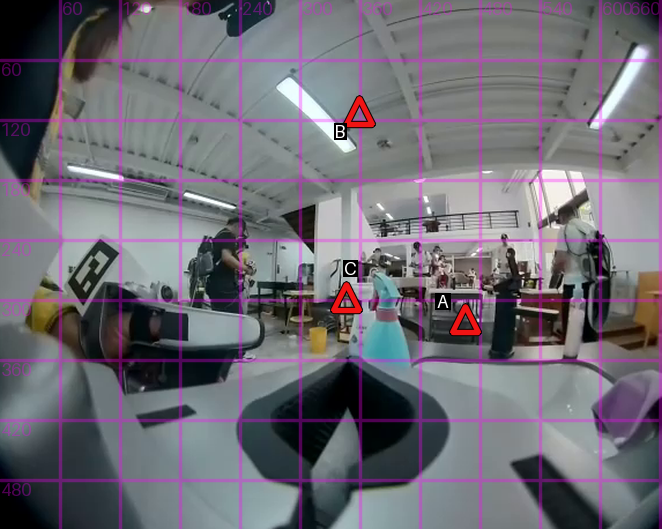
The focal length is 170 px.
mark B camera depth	1.63 metres
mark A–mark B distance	2.94 metres
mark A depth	1.91 metres
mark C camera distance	2.45 metres
